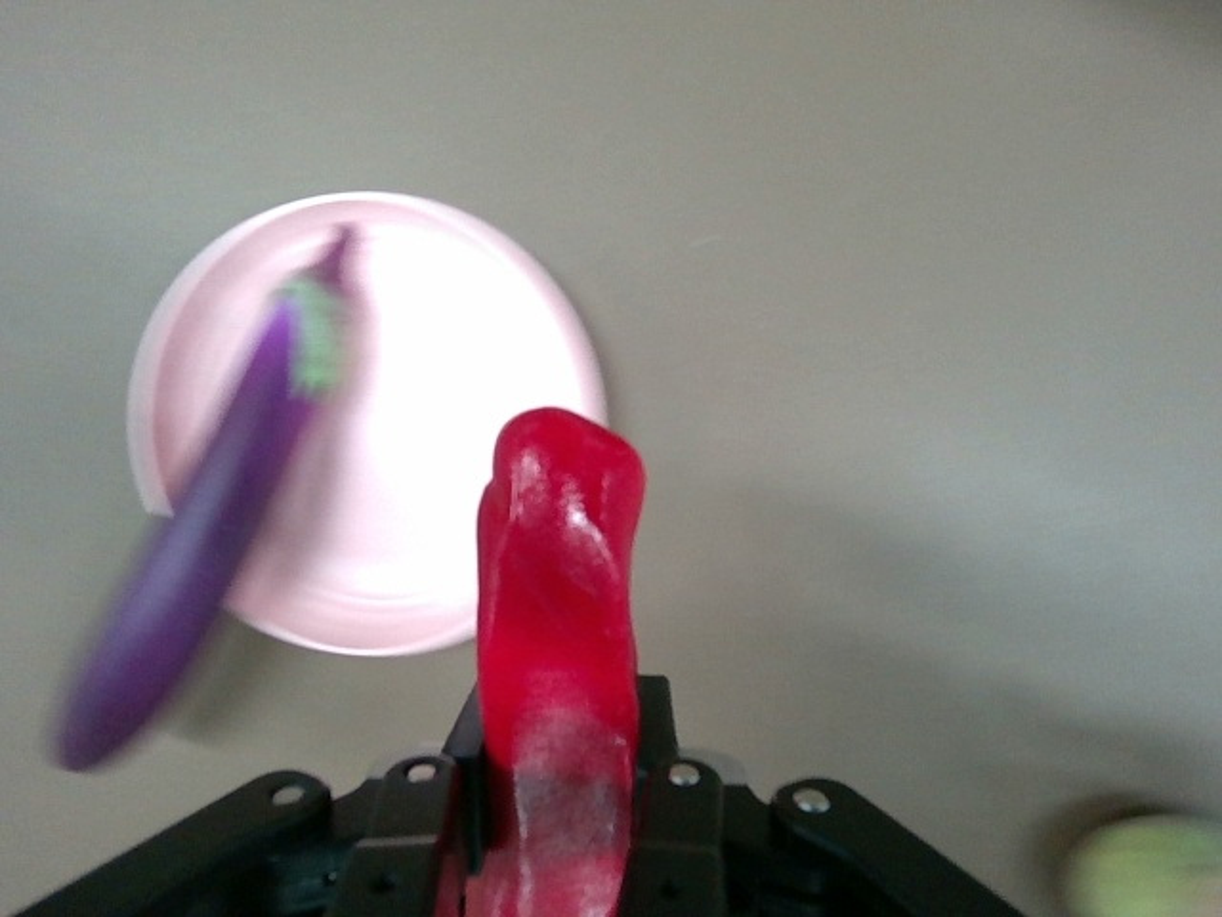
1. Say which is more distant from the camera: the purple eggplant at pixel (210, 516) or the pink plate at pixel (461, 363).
The pink plate
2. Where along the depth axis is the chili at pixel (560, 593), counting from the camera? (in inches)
About 4.8in
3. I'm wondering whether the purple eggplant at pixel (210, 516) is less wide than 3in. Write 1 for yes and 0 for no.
1
